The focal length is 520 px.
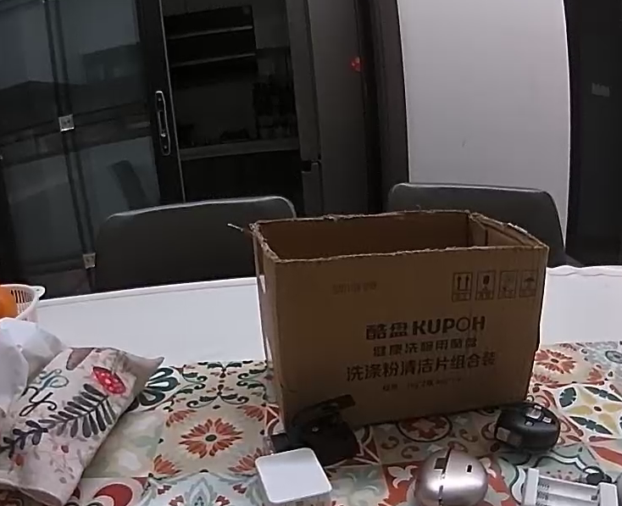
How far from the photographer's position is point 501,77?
1.544 m

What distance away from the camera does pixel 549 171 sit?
1.636 m

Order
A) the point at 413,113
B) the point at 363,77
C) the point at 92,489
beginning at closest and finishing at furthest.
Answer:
the point at 92,489 < the point at 413,113 < the point at 363,77

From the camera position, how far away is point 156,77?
5.136 feet

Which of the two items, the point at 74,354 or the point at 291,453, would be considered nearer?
the point at 291,453

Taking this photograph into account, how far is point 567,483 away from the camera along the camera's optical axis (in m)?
0.321

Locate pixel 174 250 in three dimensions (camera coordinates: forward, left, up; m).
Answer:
(0.877, 0.231, 0.009)

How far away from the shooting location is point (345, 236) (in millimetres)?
512

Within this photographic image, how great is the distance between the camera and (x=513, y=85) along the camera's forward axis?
1.552m

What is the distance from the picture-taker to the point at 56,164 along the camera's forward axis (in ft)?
5.328

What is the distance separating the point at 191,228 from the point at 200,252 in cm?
4.5

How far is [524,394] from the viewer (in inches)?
17.09

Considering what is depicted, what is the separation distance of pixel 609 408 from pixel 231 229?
64.8 cm

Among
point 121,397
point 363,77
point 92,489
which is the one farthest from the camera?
point 363,77

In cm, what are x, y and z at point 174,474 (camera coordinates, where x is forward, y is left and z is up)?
(36.0, 10.4, -16.6)

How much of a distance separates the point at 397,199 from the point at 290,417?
68.9cm

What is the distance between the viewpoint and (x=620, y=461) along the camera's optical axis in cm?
35.1

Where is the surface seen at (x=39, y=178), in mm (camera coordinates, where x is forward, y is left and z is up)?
(1631, 915, 306)

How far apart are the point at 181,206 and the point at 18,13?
1.219 metres

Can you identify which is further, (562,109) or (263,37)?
(263,37)

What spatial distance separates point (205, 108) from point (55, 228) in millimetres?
674

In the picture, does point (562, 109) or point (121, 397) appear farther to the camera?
point (562, 109)

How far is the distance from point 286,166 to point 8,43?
1.094 metres
